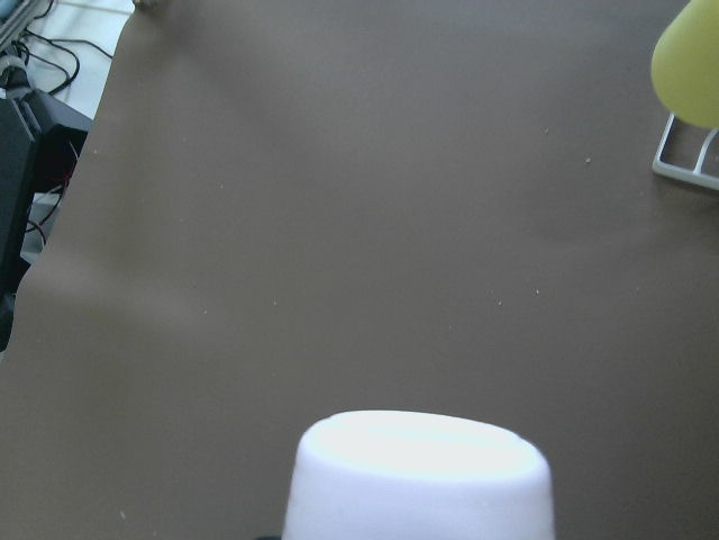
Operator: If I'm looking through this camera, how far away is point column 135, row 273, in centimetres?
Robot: 50.4 centimetres
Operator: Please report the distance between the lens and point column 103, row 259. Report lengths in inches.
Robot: 20.4 inches
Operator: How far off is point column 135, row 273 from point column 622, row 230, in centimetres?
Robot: 42.8 centimetres
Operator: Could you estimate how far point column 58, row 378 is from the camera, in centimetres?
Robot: 51.0 centimetres
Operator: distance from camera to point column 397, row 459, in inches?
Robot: 3.7 inches
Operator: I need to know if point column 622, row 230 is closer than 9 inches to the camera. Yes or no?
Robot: no
